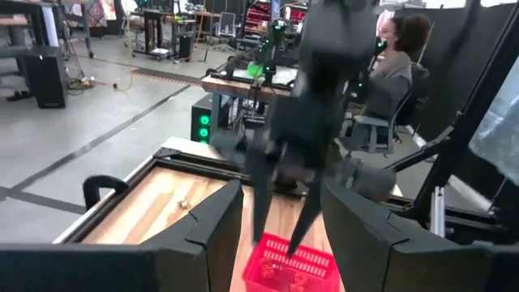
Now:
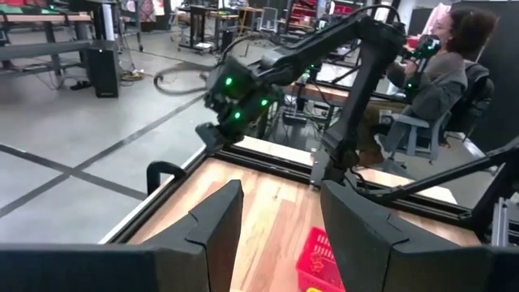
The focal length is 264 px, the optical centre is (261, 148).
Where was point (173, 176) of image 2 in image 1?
[113, 190]
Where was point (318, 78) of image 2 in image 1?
[273, 81]
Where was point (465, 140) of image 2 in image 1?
[414, 135]
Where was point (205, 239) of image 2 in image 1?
on the gripper
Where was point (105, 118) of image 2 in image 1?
[50, 130]
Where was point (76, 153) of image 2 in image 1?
[15, 171]
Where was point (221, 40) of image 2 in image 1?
[179, 45]
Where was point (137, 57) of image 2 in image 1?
[86, 64]
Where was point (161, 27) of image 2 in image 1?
[113, 33]
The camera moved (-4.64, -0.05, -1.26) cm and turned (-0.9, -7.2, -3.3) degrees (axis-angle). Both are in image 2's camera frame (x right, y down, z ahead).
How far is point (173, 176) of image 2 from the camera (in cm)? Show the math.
In image 1: (113, 190)
Lens distortion: small
Corrected for the turn = (113, 190) rotated by (0.9, 7.2, 3.3) degrees = (152, 176)
Shift in x = 152 - 173 = -21 px
Pixels from centre = 152 - 261 = -109 px
Depth = (focal length * move right - pixels from centre * move ahead) / shift = (264 * (-4.64) - (-109) * (-1.26)) / (-21) = (-1224.96 - 137.34) / (-21) = -1362.3 / (-21) = 64.9 cm
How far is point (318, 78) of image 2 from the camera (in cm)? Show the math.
In image 1: (273, 81)
Lens distortion: small
Corrected for the turn = (273, 81) rotated by (0.9, 7.2, 3.3) degrees = (311, 77)
Shift in x = 311 - 318 = -7 px, too small to triangulate
Estimated depth ~ 184.4 cm
